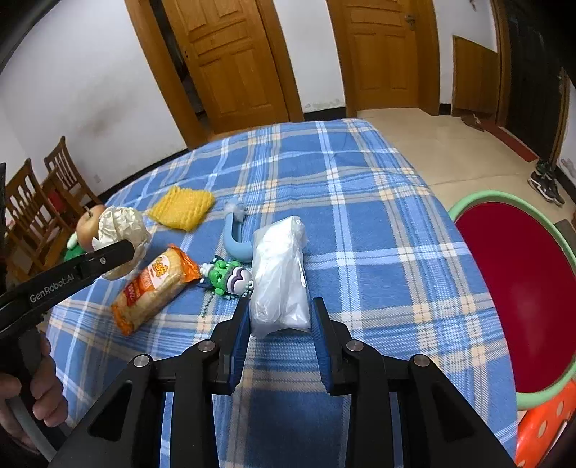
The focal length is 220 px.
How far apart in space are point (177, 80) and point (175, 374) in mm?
2002

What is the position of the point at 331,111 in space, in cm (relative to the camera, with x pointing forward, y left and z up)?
(150.8, -38.7, 107.6)

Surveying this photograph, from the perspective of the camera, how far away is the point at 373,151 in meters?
0.235

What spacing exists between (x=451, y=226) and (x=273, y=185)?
0.182 m

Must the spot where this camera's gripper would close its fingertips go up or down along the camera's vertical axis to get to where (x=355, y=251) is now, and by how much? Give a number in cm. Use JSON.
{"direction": "up", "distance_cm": 3.3}

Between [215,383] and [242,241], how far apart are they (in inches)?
5.55

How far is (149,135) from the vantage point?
1445 millimetres

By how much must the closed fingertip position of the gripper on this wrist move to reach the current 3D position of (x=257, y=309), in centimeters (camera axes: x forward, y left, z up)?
(-2.3, 1.4, 0.6)

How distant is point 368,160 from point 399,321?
178 mm

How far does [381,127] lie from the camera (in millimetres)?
1398

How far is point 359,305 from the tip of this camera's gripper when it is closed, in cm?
4.8

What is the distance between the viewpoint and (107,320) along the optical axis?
0.554 ft

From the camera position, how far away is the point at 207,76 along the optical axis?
145.7cm

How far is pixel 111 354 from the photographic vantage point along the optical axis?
144mm

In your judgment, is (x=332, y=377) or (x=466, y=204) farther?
(x=466, y=204)

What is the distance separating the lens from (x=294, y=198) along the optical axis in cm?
21.2

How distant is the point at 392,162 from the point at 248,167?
0.174m

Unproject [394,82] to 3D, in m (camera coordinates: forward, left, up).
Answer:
(1.435, -1.018, 1.494)

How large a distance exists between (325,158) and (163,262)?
0.651 feet

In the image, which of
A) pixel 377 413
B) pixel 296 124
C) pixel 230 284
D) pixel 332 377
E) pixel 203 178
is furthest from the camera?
pixel 296 124

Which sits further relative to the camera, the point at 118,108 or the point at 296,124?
the point at 118,108

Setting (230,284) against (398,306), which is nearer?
(398,306)

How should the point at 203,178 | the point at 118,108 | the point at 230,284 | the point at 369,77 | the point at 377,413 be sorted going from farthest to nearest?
the point at 369,77
the point at 118,108
the point at 203,178
the point at 230,284
the point at 377,413

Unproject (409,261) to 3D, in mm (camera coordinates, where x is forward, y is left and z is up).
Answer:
(143, -92, -11)

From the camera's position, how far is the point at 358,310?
132 millimetres

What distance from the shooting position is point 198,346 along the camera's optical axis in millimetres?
74

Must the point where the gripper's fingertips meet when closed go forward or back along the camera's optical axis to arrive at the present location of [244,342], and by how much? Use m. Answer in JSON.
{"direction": "back", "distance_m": 0.039}
